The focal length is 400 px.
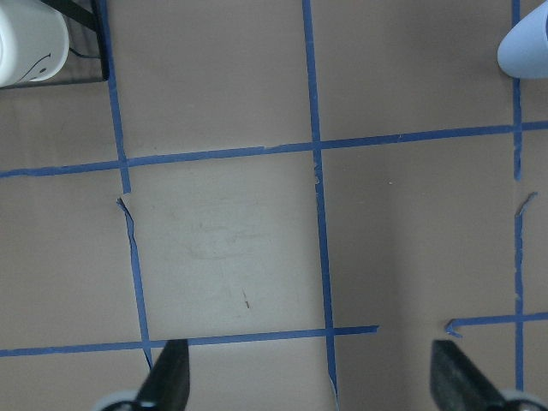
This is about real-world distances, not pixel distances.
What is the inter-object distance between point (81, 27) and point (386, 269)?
46.9 cm

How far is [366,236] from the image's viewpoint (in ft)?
1.634

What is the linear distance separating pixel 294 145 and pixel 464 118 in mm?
206

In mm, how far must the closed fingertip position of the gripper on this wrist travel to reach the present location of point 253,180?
347

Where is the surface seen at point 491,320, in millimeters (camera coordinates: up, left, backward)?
(-149, -274, -506)

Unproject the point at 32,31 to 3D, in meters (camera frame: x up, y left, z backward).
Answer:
(0.155, 0.219, -0.352)

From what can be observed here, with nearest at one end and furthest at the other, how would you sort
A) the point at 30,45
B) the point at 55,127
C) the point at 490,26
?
1. the point at 30,45
2. the point at 490,26
3. the point at 55,127

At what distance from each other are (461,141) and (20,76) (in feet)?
1.550

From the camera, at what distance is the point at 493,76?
1.537 ft

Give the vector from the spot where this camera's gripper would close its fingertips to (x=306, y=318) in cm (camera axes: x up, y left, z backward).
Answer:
(-9.0, -2.6, -35.4)

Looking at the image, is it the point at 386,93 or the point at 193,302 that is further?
the point at 193,302

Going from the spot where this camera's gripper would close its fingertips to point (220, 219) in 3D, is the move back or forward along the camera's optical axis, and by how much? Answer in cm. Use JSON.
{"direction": "forward", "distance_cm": 34.0}

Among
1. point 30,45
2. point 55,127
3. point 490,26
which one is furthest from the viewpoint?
point 55,127

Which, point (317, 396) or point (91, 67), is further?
point (317, 396)

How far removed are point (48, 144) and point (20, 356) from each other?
0.954 feet

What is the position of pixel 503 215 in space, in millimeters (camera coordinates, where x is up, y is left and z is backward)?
(-13, -278, -489)

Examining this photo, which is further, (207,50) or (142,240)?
(142,240)

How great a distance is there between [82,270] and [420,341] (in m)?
0.449

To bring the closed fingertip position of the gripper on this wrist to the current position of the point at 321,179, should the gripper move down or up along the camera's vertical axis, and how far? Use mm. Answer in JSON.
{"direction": "up", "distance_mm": 90}

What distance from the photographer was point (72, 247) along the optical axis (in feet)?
1.676

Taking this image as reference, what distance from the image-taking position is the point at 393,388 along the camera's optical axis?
523mm

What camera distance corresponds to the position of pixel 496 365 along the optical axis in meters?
0.514

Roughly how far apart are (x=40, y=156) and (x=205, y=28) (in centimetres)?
26.1

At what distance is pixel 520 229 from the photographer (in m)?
0.490

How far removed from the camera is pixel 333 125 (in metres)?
0.482

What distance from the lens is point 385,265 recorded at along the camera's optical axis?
1.646ft

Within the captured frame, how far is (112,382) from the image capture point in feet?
1.753
